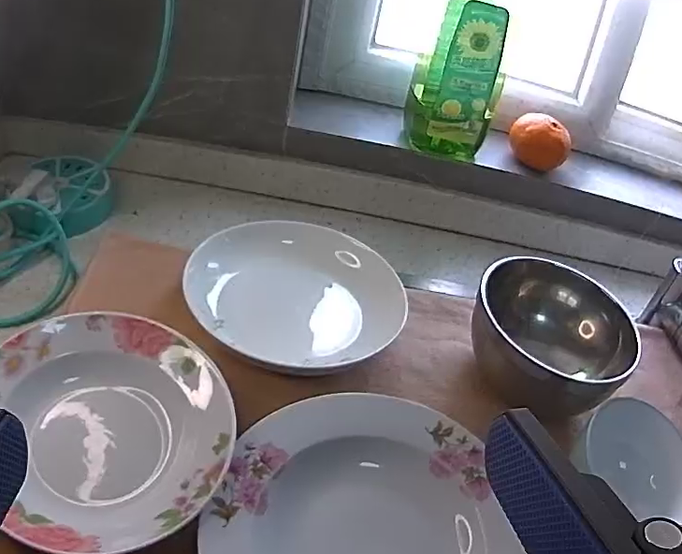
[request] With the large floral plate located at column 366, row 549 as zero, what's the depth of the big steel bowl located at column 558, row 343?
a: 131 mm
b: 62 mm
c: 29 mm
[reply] a
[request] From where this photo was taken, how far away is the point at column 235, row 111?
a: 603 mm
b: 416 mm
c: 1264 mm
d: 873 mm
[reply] a
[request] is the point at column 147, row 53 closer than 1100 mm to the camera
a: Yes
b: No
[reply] a
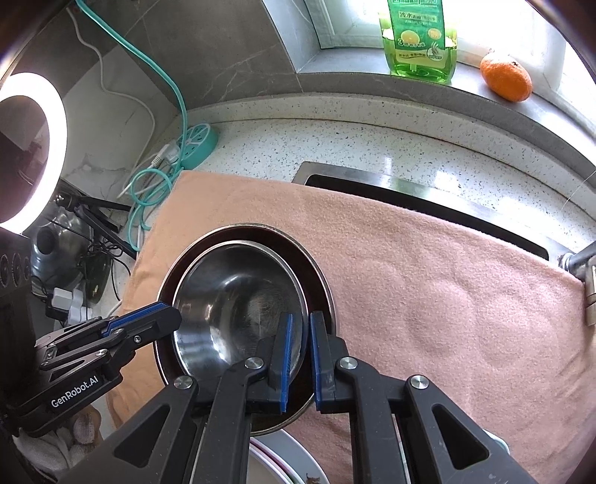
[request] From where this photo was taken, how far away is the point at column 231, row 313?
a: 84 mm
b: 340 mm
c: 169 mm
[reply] c
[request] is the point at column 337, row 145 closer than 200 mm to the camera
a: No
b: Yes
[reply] a
